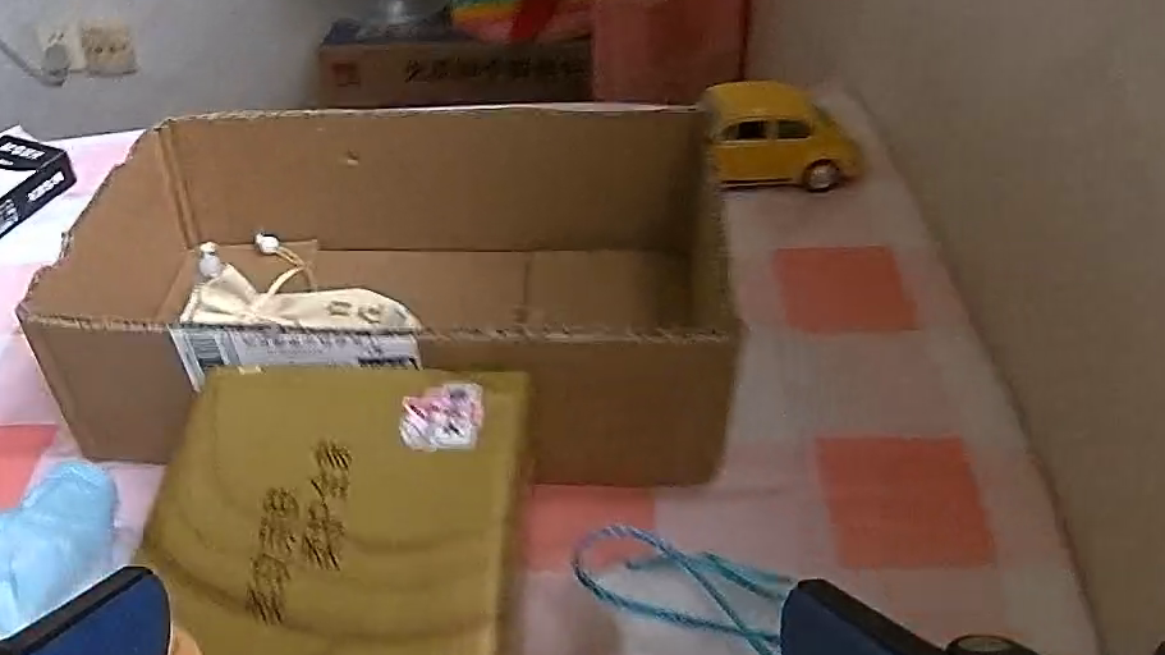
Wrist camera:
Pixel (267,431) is 6.0 centimeters above the tabletop.
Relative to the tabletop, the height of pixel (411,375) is 6.0 centimeters.
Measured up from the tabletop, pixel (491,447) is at 5.8 centimeters.
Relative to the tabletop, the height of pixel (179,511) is 6.0 centimeters.
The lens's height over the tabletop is 23.1 centimeters.
